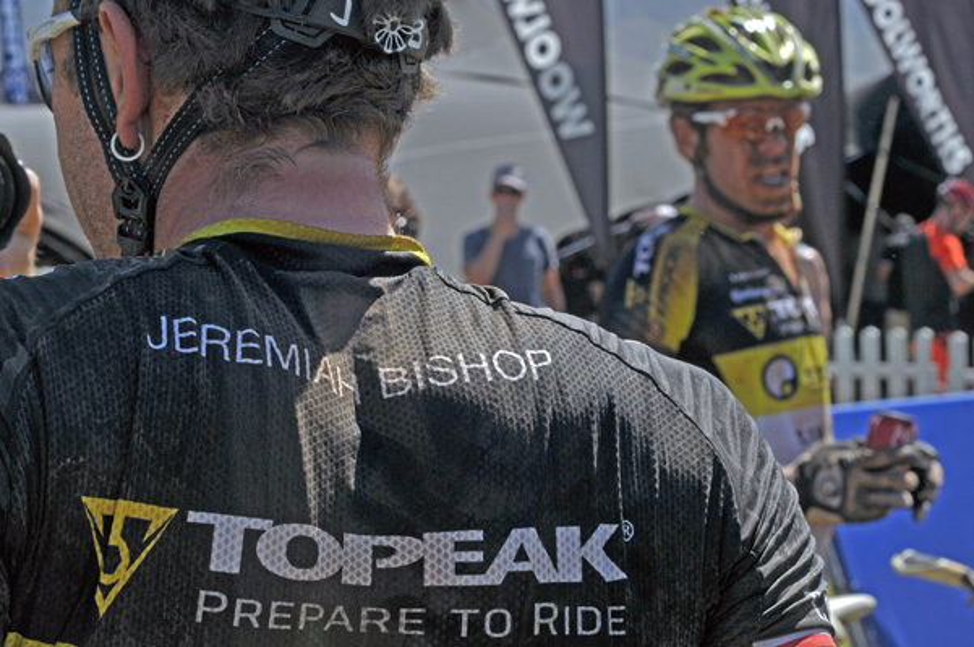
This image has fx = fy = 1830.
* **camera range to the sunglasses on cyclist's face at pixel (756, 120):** 2.09 metres.
